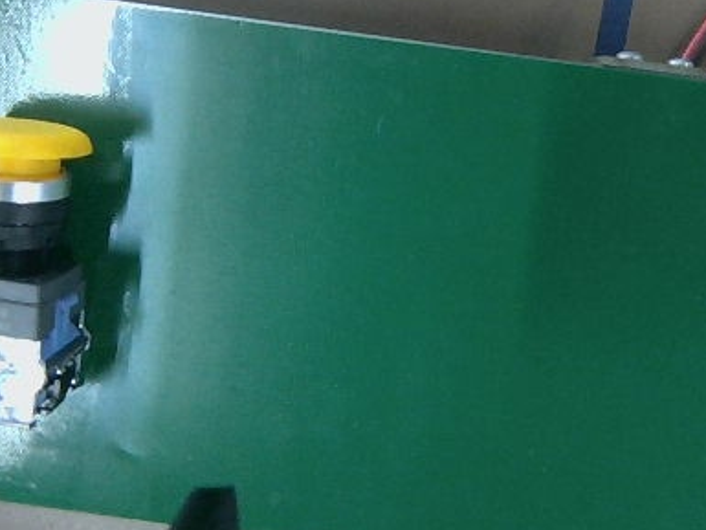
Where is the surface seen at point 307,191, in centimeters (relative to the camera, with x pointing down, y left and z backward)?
(-2.1, 1.3, -24.6)

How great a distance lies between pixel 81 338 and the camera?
256 millimetres

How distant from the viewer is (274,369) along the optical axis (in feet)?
0.839

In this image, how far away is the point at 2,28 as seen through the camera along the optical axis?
0.248m

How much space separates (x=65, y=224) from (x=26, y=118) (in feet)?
0.108

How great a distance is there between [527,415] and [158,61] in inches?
5.78

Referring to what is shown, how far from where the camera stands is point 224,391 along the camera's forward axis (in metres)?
0.258

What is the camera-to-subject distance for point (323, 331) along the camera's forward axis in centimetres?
25.2

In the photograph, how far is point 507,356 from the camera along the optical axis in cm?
24.7

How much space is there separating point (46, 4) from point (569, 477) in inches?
7.98

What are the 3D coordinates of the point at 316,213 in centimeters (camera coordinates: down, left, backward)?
(-1.5, 1.0, -24.7)

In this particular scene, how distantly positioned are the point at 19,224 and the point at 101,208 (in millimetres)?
25

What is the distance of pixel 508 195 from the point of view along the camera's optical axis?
239mm

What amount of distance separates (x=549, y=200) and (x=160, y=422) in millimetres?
131

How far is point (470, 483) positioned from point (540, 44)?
0.152 metres

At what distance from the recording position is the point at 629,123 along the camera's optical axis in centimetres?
23.1

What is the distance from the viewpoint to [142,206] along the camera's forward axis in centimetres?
25.2

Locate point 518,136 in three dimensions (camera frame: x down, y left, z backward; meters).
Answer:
(-0.036, -0.046, -0.236)
